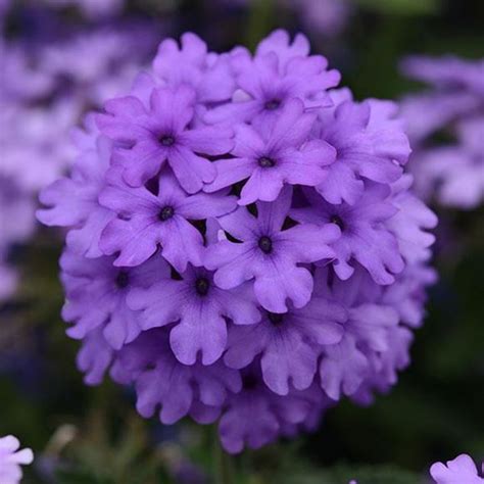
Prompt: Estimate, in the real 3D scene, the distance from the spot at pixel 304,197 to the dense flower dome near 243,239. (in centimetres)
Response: 1.5

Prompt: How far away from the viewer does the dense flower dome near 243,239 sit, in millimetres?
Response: 258

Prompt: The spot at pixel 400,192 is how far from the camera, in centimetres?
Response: 27.9

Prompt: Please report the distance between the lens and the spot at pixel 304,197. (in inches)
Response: 10.5

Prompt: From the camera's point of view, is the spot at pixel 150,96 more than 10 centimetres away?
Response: Yes

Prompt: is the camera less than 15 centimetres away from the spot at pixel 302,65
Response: No

